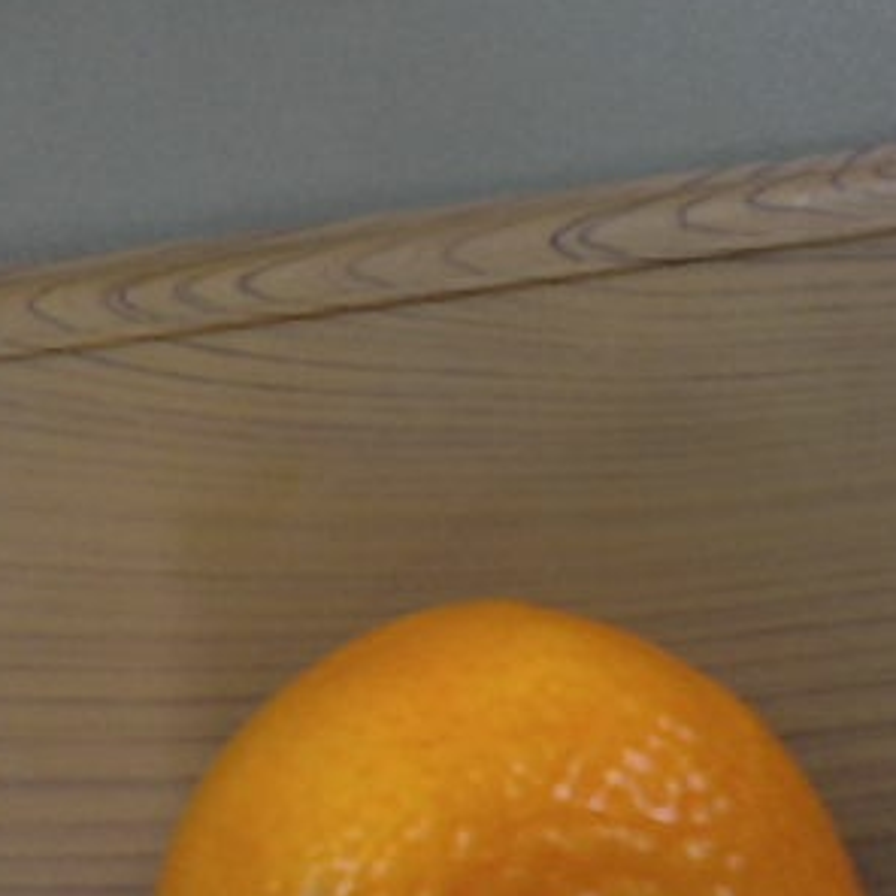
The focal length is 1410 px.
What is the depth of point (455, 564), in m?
0.18
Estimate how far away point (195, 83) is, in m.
0.20
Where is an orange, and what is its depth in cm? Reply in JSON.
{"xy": [500, 846], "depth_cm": 12.3}
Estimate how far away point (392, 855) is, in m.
0.12
